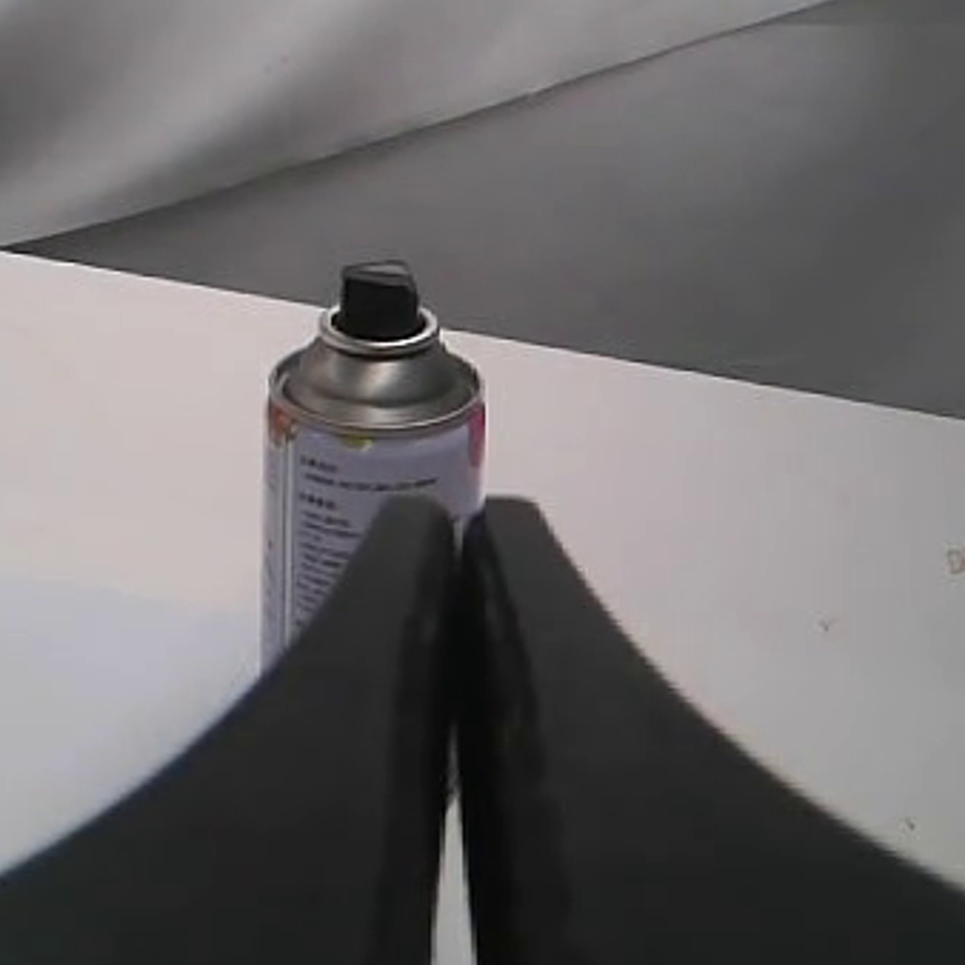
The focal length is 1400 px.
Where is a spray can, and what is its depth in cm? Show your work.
Pixel: (372, 406)
Edge pixels: (265, 462), (479, 467)
Size in pixels = sqrt((479 - 265)**2 + (467 - 462)**2) = 214 px
Real size ~ 5.5 cm
Depth = focal length * real size / size in pixels = 1400 * 5.5 / 214 = 36.0 cm
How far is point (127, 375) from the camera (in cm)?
68.0
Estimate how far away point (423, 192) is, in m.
1.028
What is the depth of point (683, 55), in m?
0.960
